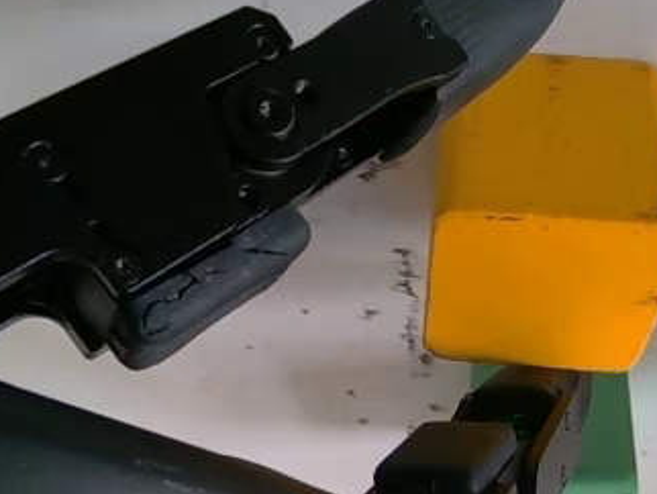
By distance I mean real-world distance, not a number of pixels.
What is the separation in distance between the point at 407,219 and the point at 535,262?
0.237 feet

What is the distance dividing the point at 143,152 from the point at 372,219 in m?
0.132

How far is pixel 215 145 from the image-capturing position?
3.58 inches

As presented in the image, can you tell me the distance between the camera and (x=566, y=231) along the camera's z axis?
138 millimetres

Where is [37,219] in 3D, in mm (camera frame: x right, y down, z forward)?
(-28, -2, 80)

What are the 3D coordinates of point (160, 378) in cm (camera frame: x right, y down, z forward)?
(-5.9, 4.7, 28.3)

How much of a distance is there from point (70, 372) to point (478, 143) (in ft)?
0.634

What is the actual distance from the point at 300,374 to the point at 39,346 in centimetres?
9.1

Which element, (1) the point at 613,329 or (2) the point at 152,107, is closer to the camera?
(2) the point at 152,107

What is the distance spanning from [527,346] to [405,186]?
0.061 m

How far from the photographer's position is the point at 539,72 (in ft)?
0.547

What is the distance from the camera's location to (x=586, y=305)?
0.150 metres

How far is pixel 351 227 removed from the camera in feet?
0.717

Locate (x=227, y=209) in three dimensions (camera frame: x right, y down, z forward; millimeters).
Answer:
(-11, -4, 89)

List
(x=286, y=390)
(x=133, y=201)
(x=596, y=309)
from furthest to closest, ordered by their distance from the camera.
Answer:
1. (x=286, y=390)
2. (x=596, y=309)
3. (x=133, y=201)

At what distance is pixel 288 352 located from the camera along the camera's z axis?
0.263 meters

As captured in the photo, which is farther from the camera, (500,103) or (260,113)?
(500,103)

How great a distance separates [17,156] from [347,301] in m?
0.166

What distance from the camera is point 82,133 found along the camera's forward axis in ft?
0.280

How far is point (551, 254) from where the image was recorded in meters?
0.142

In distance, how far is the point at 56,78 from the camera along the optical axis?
19.8 cm

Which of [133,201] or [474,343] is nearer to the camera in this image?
[133,201]

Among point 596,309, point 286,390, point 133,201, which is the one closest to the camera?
point 133,201
